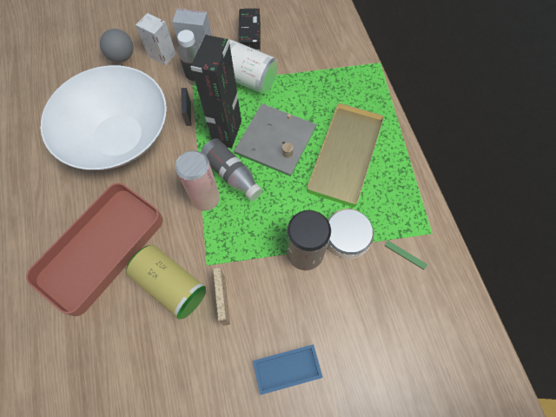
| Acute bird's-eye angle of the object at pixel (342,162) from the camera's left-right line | 70 deg |
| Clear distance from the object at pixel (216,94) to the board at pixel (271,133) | 0.009 m |
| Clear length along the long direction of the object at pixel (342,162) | 0.201 m |
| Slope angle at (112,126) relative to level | 0 deg |
